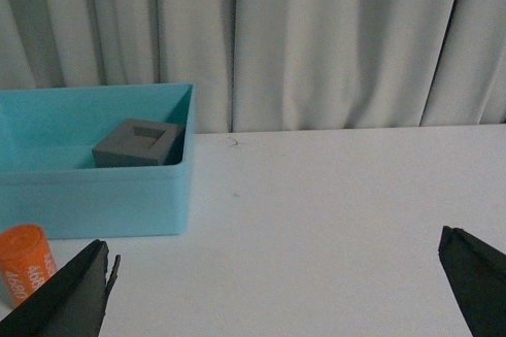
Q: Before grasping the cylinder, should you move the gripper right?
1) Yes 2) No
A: 2)
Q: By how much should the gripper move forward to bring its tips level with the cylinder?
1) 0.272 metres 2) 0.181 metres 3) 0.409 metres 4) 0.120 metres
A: 2)
